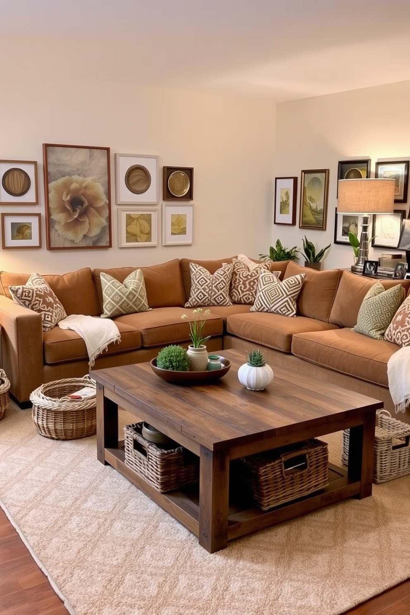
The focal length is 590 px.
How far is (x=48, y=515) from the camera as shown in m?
2.74

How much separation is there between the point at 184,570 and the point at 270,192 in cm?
494

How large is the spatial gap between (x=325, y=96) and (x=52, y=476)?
14.7 ft

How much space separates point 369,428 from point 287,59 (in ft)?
9.70

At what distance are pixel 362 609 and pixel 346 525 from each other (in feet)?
1.83

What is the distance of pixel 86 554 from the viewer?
2.43 meters

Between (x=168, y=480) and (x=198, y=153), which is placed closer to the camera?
(x=168, y=480)

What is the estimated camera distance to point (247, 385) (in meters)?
2.99

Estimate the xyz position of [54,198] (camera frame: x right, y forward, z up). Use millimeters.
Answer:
(-1318, 5168, 957)

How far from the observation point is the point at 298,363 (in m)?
4.36

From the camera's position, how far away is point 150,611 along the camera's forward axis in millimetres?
2094

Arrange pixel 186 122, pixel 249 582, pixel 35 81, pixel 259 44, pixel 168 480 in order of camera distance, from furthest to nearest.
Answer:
1. pixel 186 122
2. pixel 35 81
3. pixel 259 44
4. pixel 168 480
5. pixel 249 582

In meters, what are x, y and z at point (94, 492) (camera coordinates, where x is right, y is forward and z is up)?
(-0.55, 2.95, -0.92)

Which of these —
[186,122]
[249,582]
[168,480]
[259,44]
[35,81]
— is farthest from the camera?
[186,122]

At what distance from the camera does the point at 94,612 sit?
2.08 metres

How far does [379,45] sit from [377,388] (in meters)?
2.31

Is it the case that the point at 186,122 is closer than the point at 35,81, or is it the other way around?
the point at 35,81

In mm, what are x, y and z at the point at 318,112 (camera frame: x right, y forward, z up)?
(1139, 5910, 1954)

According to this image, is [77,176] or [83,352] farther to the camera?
[77,176]

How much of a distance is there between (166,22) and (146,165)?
2122 millimetres

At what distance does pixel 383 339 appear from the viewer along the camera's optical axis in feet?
13.5

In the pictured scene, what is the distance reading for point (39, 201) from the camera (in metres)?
5.11

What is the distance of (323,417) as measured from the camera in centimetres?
264
